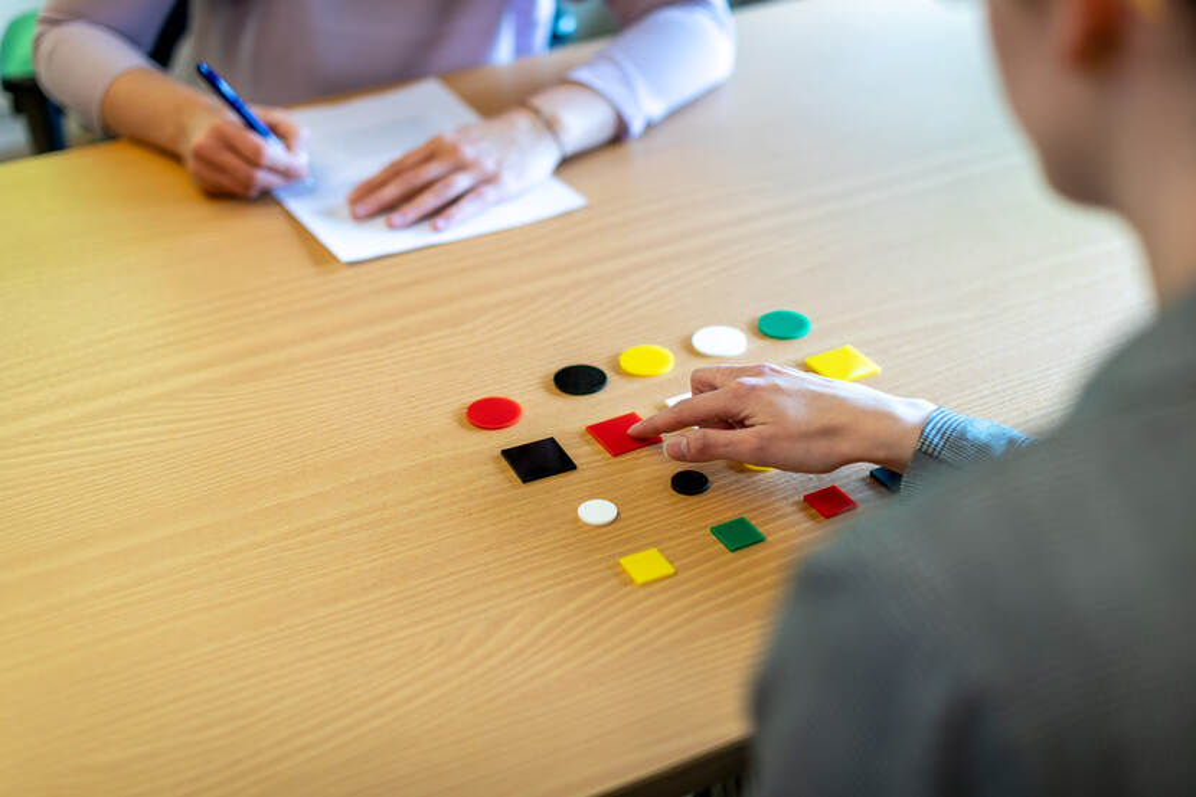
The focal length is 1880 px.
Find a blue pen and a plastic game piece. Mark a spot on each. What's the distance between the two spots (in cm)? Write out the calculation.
Blue pen: at (237, 103), depth ≈ 135.5 cm
Plastic game piece: at (538, 460), depth ≈ 107.4 cm
Gap in the image plane ≈ 33.6 cm
Depth gap = 135.5 - 107.4 = 28.1 cm
Straight-line distance = sqrt(gap in the image plane^2 + depth gap^2) = sqrt(33.6^2 + 28.1^2) = 43.8 cm
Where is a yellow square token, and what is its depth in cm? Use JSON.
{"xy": [843, 363], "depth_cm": 114.6}
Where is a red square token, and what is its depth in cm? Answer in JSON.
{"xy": [618, 434], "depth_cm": 109.6}
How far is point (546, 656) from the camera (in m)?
0.949
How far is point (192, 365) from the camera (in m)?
1.167
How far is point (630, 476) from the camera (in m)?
1.068
